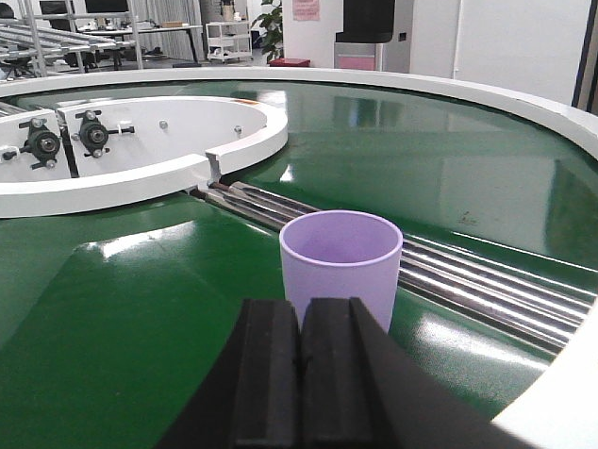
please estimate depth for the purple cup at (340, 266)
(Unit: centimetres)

About 25.8 centimetres from the camera.

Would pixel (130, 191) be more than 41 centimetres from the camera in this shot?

yes

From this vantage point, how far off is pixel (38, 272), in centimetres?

Depth: 46.1 centimetres.

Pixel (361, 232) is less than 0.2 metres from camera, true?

no

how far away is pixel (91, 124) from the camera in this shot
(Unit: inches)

That's 39.7 inches.

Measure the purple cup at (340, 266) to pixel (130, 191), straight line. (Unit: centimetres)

Looks like 41.3 centimetres.

